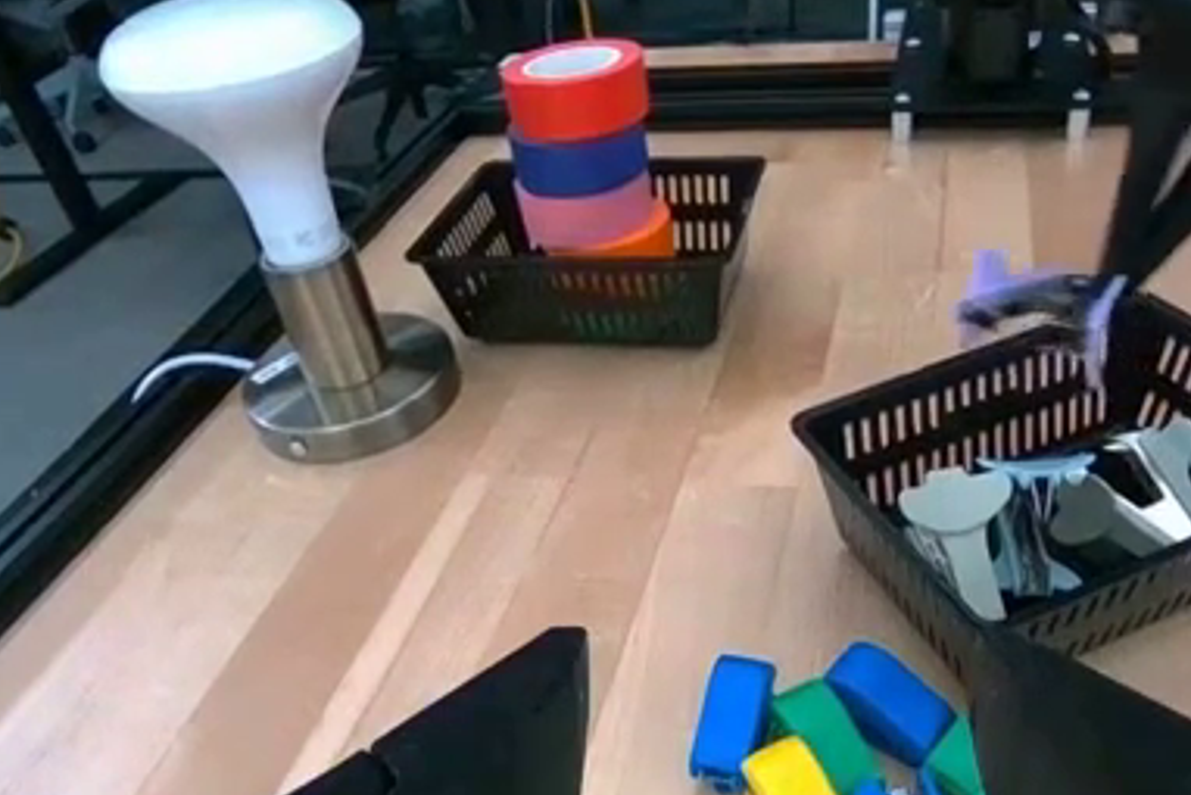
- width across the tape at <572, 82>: 6.1 cm
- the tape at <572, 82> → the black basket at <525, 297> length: 10.3 cm
